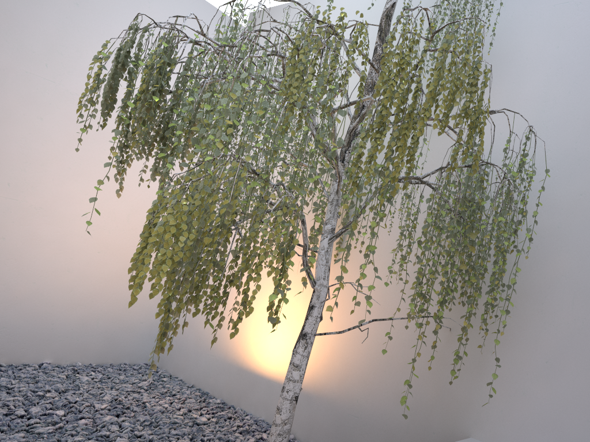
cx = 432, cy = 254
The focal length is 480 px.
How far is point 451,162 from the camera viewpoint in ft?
6.94

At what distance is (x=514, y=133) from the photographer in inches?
101

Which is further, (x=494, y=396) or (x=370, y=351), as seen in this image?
(x=370, y=351)

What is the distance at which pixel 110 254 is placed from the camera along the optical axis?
12.9 ft

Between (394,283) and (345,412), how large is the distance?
87cm

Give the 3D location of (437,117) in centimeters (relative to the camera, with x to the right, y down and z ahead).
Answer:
(1, -46, 163)

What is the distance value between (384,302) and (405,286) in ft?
0.61

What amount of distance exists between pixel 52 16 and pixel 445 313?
3.50 metres

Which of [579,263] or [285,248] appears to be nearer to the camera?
[285,248]

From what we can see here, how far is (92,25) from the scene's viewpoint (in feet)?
11.9

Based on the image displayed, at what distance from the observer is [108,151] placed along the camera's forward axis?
12.5ft

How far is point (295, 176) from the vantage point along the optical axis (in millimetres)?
2032

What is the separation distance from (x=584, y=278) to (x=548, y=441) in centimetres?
81

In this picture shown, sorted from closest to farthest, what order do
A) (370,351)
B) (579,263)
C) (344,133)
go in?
(579,263)
(370,351)
(344,133)

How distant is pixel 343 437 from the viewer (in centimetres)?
303

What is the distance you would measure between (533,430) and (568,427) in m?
0.18

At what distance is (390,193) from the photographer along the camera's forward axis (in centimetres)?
199

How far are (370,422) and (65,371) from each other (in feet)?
8.10

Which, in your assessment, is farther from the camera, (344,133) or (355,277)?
(344,133)

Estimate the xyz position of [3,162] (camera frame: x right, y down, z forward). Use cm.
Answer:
(-294, -63, 331)

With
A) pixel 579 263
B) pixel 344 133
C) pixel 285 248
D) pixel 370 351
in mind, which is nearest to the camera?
pixel 285 248

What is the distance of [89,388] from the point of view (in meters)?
3.34

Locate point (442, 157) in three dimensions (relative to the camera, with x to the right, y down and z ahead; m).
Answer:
(0.06, -0.61, 3.05)
